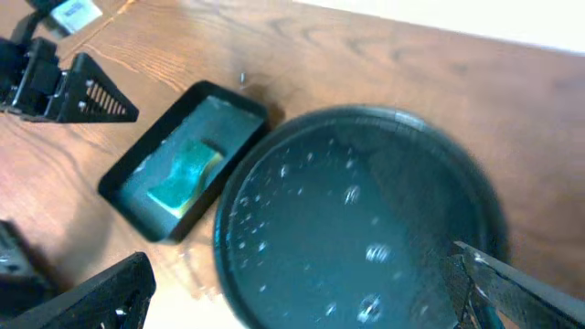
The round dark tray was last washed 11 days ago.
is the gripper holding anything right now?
No, its jaws look open and empty.
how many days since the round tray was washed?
It was last washed 11 days ago.
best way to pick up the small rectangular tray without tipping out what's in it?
grip the rim, keep it level
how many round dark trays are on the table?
just one
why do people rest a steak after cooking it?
Resting lets the juices settle back into the meat so less runs out when it's cut.
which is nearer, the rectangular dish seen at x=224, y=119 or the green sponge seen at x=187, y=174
the green sponge
